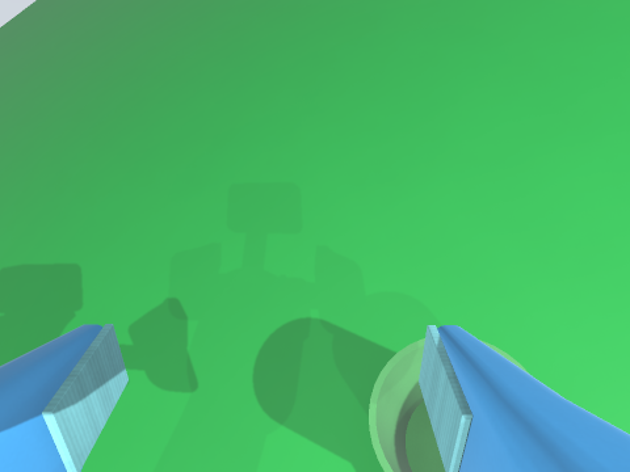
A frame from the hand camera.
Between pixel x=272, y=354 and pixel x=269, y=151, what's closest to the camera?
1. pixel x=269, y=151
2. pixel x=272, y=354
=> 2.
For this image, is the camera closer to pixel x=587, y=391 or not, when compared with pixel x=574, y=252?
1. No
2. Yes
=> 2.
what depth is pixel x=192, y=140 at
1. 29.9 cm
2. 48.5 cm
=> 2.
What's the 3D distance pixel x=272, y=354 to pixel x=574, y=252?
1. 83.1 cm
2. 42.5 cm
3. 21.8 cm
=> 3.
In this picture, how far from the camera is pixel x=265, y=253?
1. 16.7 cm
2. 35.3 cm
3. 7.9 cm
=> 2.
What's the depth to pixel x=227, y=67?
1. 117.4 cm
2. 55.3 cm
3. 12.3 cm
4. 26.1 cm
=> 2.
distance pixel x=265, y=253 and pixel x=587, y=391
1. 24.1 cm
2. 15.7 cm
=> 1.
I want to know how far pixel x=192, y=140 is from pixel x=227, y=67.
1. 6.6 cm
2. 13.8 cm
=> 2.
